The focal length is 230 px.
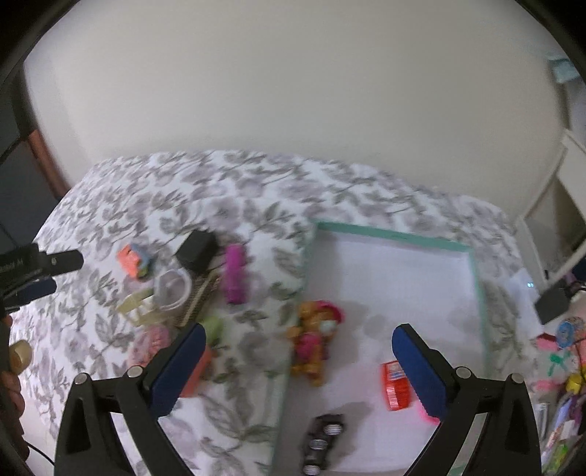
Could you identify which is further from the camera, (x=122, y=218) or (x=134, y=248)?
(x=122, y=218)

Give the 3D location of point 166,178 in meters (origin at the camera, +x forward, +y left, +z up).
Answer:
(0.395, 0.274, 0.167)

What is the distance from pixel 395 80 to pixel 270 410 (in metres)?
0.49

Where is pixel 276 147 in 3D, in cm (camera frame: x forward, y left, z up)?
(41.7, 4.1, 22.5)

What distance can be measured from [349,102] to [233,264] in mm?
329

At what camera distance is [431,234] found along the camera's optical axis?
297 mm

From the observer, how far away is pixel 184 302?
0.744 feet

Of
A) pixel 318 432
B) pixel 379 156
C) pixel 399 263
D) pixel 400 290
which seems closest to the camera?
pixel 318 432

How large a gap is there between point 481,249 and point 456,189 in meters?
0.15

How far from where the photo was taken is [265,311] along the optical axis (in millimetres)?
242

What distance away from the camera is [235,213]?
324mm

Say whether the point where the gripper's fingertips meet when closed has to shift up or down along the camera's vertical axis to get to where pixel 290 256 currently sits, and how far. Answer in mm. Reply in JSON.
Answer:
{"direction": "up", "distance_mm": 39}

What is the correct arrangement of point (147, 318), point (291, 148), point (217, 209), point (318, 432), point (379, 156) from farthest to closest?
point (291, 148) → point (379, 156) → point (217, 209) → point (147, 318) → point (318, 432)

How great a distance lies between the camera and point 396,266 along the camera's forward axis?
10.45 inches

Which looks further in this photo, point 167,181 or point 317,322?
point 167,181

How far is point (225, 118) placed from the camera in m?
0.39

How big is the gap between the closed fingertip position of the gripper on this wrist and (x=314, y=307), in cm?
7.4

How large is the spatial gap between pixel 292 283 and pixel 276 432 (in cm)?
16.7

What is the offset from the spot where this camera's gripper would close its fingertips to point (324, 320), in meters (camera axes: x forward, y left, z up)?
(0.066, -0.023, -0.019)

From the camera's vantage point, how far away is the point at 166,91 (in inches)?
13.63

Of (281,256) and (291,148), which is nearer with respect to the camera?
(281,256)

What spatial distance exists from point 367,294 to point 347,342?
0.203ft

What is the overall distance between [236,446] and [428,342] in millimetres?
231

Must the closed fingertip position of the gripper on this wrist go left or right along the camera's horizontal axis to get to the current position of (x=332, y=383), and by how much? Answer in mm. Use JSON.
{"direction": "right", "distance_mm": 33}

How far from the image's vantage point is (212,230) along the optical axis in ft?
1.01

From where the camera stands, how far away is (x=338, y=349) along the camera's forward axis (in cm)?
21.3

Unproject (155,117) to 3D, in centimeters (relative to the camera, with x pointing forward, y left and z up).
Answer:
(40.3, 35.7, 35.6)
